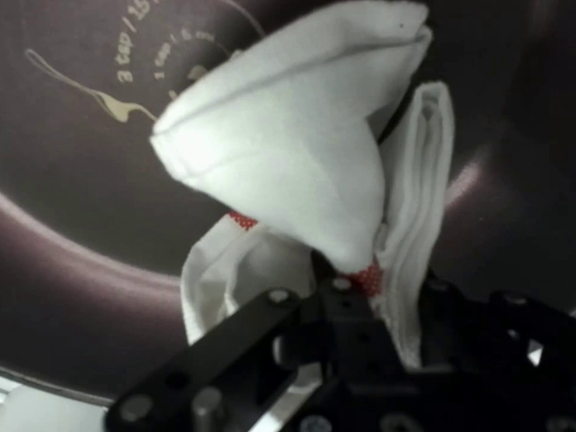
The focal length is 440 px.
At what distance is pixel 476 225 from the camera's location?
0.19 meters

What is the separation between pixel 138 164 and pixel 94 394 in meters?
0.12

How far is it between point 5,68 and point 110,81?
0.128 feet

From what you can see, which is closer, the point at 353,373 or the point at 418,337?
the point at 353,373

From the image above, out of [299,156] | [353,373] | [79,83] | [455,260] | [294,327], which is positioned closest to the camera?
[353,373]

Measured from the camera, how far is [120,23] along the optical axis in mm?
148

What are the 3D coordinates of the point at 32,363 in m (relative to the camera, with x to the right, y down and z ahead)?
(-0.120, 0.069, 0.205)

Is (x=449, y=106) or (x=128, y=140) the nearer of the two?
(x=449, y=106)

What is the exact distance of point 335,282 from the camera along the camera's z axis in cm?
12.5

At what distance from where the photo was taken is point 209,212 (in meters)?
0.20

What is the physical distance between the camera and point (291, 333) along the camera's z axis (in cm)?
11.6

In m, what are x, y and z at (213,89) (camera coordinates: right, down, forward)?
(-0.023, -0.040, 0.139)

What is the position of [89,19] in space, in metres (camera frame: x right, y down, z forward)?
(-0.067, -0.066, 0.148)

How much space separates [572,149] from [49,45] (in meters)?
0.19

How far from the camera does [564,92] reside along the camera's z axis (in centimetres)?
15.5

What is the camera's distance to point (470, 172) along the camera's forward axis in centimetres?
18.2

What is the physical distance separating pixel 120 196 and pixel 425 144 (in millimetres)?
131

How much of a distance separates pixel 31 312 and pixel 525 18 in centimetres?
23.8

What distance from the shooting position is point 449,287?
0.438ft

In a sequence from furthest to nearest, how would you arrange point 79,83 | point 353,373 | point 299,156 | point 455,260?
point 455,260 → point 79,83 → point 299,156 → point 353,373

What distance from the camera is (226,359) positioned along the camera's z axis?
9.7 cm

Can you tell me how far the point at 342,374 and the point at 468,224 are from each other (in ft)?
0.41
